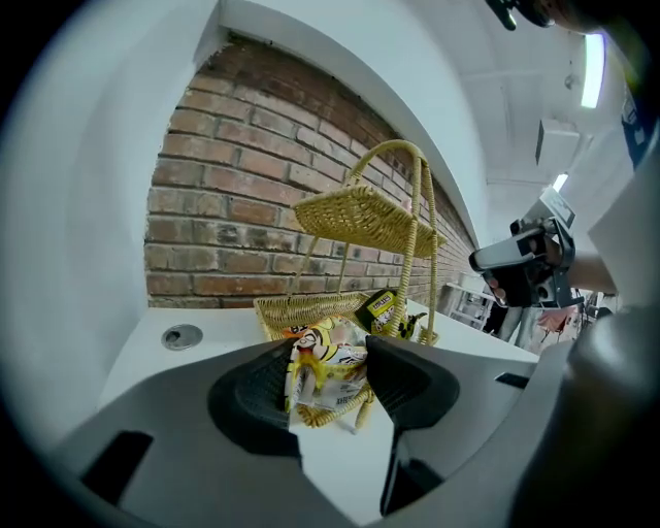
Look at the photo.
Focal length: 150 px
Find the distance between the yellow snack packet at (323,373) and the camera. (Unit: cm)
about 7.4 cm
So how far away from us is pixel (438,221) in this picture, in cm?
about 99.0 cm
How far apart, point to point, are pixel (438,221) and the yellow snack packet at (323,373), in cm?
about 126.4 cm
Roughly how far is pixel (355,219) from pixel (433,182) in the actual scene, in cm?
about 104.8 cm
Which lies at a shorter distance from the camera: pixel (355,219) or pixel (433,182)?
pixel (355,219)
